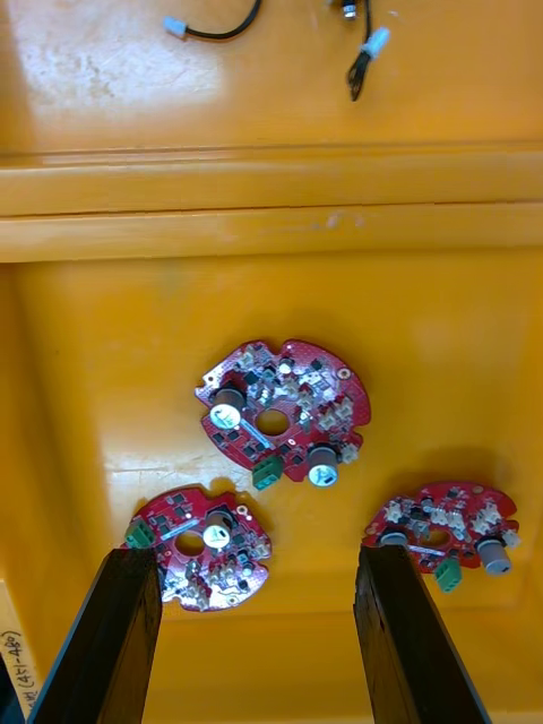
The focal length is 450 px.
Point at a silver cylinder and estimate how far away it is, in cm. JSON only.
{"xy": [494, 559], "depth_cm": 26.8}
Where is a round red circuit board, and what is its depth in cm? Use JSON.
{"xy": [432, 524], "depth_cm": 26.9}
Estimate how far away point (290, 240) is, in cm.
15.1
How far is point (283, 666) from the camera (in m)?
0.290
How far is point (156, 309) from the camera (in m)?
0.226
